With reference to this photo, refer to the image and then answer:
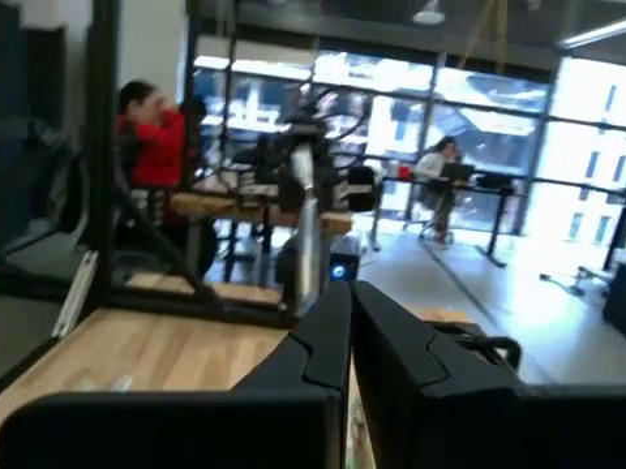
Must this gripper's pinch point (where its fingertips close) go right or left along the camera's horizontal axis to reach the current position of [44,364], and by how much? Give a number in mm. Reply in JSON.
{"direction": "left", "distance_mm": 390}

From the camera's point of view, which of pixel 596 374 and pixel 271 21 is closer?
pixel 596 374

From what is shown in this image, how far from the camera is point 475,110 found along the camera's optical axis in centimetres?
441.5

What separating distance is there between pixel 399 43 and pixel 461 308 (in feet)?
9.111

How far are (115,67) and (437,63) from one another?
421.1 cm

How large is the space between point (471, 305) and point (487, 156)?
2.144m

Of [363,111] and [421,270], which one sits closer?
[421,270]

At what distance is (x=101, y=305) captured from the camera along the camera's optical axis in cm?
77.8

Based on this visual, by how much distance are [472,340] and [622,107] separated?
15.688ft

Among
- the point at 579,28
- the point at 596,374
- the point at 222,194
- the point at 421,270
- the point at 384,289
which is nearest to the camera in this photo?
the point at 222,194

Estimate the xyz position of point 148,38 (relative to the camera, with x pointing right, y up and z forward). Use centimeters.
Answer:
(-136.9, 163.0, 351.2)

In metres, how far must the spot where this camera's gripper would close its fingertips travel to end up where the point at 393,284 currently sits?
3.189

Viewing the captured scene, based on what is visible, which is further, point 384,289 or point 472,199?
point 472,199

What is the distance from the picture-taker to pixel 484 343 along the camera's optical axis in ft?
2.600

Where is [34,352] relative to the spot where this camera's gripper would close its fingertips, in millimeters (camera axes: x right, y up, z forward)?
(-419, -155, 514)

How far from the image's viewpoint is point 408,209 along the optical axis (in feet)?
14.193

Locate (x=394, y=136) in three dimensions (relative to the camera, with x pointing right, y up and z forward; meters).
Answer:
(0.868, 1.048, 4.513)

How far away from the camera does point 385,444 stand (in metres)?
0.079

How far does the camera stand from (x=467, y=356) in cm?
6.8

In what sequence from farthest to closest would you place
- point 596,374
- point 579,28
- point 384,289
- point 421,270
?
point 579,28 > point 421,270 > point 384,289 > point 596,374

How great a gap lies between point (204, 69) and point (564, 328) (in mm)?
3730

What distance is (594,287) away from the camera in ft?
12.038

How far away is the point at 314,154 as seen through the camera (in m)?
0.569

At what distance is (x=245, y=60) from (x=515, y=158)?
3035 mm

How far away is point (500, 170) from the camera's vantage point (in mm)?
4558

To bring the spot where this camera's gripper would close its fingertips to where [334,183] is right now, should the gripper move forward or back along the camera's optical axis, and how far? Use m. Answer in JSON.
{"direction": "forward", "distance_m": 0.451}

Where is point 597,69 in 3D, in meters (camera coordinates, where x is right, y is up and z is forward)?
(2.899, 1.677, 4.241)
